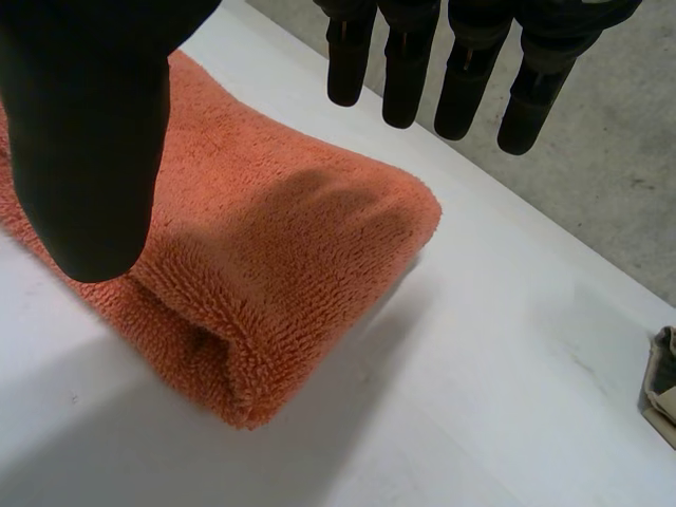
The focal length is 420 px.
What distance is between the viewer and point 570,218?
618 millimetres

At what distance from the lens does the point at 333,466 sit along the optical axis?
0.14 meters

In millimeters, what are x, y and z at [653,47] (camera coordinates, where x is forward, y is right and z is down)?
(521, 403, -257)

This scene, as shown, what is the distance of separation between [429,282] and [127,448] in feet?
0.67

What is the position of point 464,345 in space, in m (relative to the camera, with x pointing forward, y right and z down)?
(0.240, 0.075, 0.055)

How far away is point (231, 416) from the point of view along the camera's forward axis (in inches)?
5.38

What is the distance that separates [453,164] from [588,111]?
20.0 cm

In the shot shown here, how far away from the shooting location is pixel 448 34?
63.2cm

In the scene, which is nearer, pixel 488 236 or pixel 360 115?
pixel 488 236

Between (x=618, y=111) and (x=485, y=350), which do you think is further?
(x=618, y=111)

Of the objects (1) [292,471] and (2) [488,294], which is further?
(2) [488,294]

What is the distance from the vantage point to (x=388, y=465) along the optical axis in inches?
6.06

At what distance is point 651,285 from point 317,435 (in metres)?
0.64

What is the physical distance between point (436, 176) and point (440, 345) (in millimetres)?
296

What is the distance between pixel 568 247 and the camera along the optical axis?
539 mm

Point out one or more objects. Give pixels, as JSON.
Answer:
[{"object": "towel", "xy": [275, 264]}]

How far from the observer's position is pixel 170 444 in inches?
4.95

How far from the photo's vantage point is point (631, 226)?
0.58 m
